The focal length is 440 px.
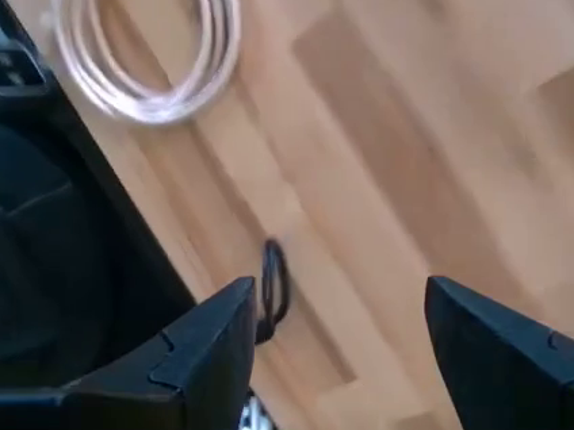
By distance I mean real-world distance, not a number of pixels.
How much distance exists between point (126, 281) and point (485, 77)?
0.334 m

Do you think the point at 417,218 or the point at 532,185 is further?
the point at 417,218

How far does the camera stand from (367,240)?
28.5 centimetres

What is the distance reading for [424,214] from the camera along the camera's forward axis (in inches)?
10.35

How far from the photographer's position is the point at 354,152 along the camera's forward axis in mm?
272

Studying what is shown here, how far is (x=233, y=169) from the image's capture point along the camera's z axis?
0.316 m

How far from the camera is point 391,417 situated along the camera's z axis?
317mm

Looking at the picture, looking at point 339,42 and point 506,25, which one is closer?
point 506,25

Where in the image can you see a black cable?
[272, 292]

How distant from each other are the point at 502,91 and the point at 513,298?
0.392 ft

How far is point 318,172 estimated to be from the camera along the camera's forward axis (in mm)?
287

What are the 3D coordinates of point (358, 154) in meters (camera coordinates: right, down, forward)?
(0.045, -0.037, 0.272)

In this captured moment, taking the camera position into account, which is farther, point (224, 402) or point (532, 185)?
point (532, 185)

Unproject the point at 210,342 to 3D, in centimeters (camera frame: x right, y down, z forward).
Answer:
(-1.2, 2.1, 7.1)

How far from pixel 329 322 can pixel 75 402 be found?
11.49 inches

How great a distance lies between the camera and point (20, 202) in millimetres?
363

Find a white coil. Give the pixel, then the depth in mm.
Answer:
[156, 42], 316 mm

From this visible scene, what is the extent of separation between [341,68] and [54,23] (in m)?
0.221

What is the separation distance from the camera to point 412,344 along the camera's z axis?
29.2cm
